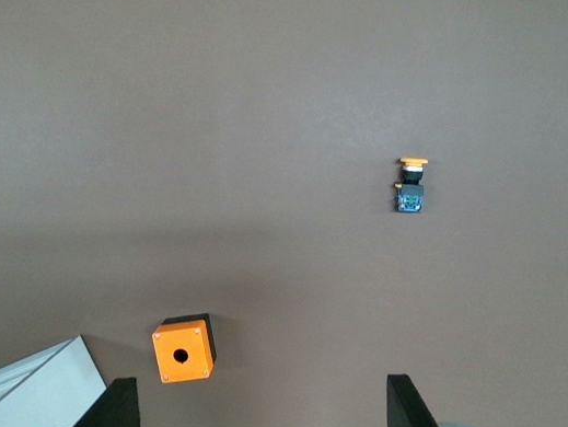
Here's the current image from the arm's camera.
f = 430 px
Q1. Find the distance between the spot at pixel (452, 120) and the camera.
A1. roughly 61.7 cm

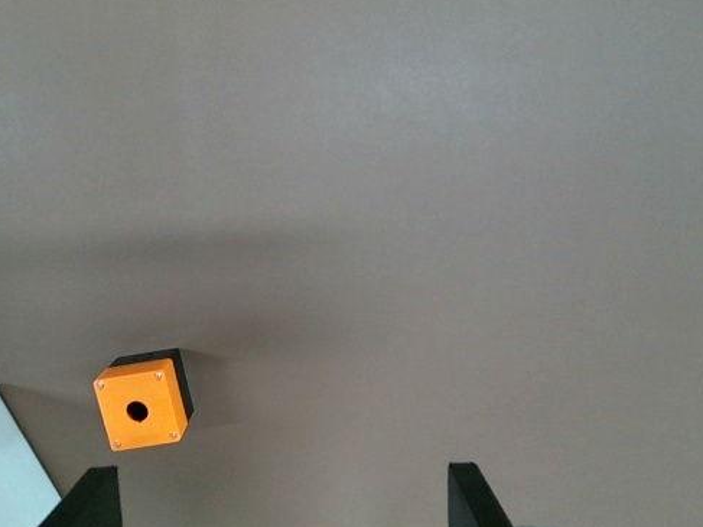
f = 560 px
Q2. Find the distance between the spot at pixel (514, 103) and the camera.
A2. roughly 55.2 cm

